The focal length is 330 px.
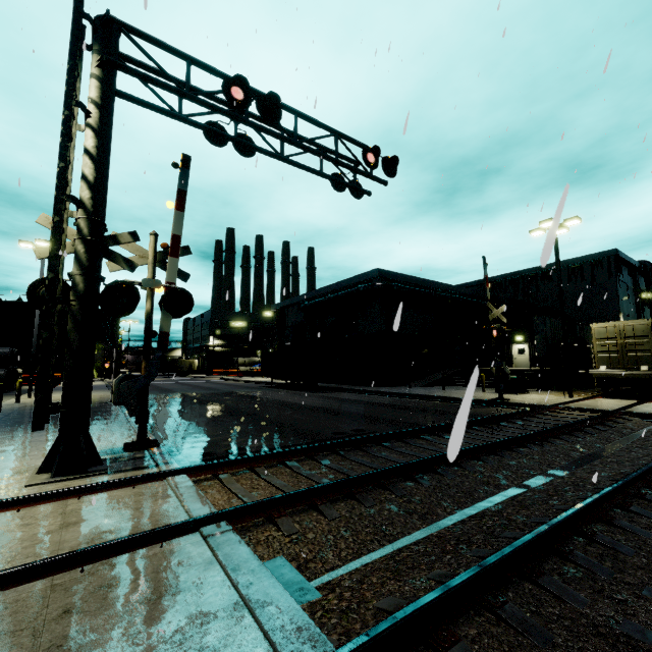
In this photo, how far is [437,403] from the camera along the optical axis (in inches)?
699

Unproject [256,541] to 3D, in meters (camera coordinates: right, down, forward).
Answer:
(-0.80, 2.46, 3.72)

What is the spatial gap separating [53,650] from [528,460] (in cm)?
778

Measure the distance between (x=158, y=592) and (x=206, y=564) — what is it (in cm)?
45

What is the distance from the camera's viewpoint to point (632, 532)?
12.6 ft

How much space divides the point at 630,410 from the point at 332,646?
53.5 feet

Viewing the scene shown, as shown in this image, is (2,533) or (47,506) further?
(47,506)

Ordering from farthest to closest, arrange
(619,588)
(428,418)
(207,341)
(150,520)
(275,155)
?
1. (207,341)
2. (428,418)
3. (275,155)
4. (150,520)
5. (619,588)

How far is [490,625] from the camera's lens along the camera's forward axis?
8.04 ft

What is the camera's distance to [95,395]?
70.4 ft

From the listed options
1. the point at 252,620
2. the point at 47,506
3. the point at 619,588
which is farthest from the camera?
the point at 47,506

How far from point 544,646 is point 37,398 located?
22.8 ft

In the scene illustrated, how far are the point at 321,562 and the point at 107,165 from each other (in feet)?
25.3

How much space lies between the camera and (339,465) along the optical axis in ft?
21.7

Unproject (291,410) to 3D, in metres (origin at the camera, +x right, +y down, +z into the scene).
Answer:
(-1.65, 4.06, 15.76)

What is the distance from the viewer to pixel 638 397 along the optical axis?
705 inches

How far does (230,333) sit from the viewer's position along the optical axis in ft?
253

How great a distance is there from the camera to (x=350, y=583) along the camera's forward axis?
308 centimetres

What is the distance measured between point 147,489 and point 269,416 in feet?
29.7

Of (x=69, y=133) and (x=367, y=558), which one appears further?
(x=69, y=133)

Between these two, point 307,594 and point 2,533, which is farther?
point 2,533

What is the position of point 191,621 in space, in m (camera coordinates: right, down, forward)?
(-0.98, 2.15, 2.37)

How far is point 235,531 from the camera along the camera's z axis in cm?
376
